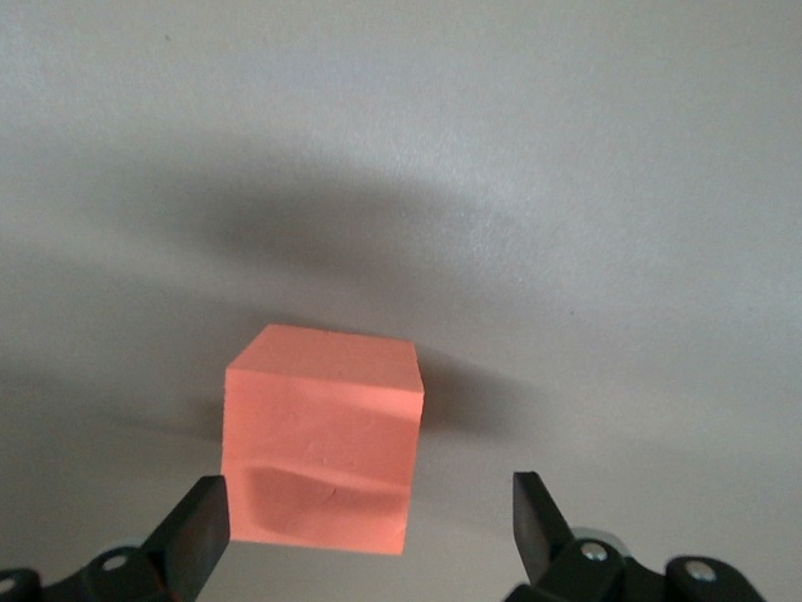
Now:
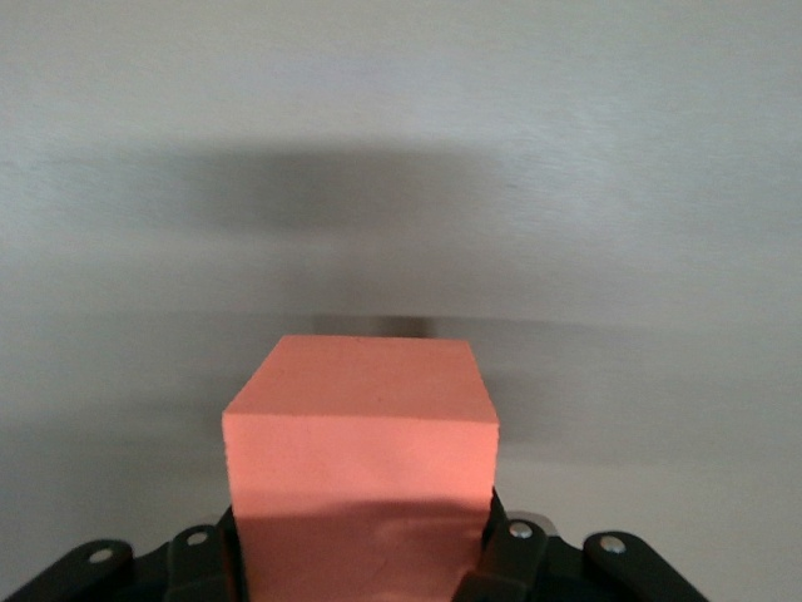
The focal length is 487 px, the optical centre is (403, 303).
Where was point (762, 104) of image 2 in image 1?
[406, 30]
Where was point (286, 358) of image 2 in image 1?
moved
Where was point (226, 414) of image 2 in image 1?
moved
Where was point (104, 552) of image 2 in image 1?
on the gripper
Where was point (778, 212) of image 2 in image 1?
[409, 137]
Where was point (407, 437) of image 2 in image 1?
moved
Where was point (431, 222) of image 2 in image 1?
[80, 49]
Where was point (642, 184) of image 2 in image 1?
[290, 73]
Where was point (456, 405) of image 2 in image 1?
moved
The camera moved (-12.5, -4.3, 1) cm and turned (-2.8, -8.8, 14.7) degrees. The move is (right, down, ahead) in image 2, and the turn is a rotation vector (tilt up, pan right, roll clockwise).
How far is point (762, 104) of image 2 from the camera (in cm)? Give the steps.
In image 1: (406, 30)
Lens distortion: small
With the camera's turn undone = (406, 30) rotated by (2.8, 8.8, -14.7) degrees = (407, -4)
Shift in x = 407 − 762 = -355 px
Pixels from centre = 407 − 403 = 4 px
Depth = (focal length × move right − pixels from centre × move ahead) / shift = (487 × (-12.5) − 4 × 1) / (-355) = (-6087.5 − 4) / (-355) = -6091.5 / (-355) = 17.2 cm
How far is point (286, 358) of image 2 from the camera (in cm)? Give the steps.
In image 1: it moved, so can't triangulate
Estimated depth ≈ 13.8 cm
